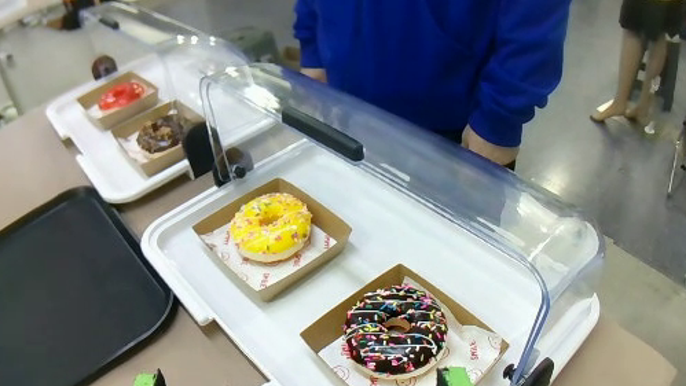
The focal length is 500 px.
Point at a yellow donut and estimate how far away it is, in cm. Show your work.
Pixel: (270, 228)
Endpoints: (237, 245), (307, 210)
Span in pixels = sqrt((307 - 237)**2 + (245 - 210)**2) = 78 px
Actual span ~ 8.8 cm
Distance = focal length * actual span / span in pixels = 500 * 8.8 / 78 = 56.4 cm
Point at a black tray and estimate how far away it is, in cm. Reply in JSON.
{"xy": [62, 296], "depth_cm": 54.8}
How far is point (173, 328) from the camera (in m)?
0.501
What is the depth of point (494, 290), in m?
0.495
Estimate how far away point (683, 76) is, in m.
2.432
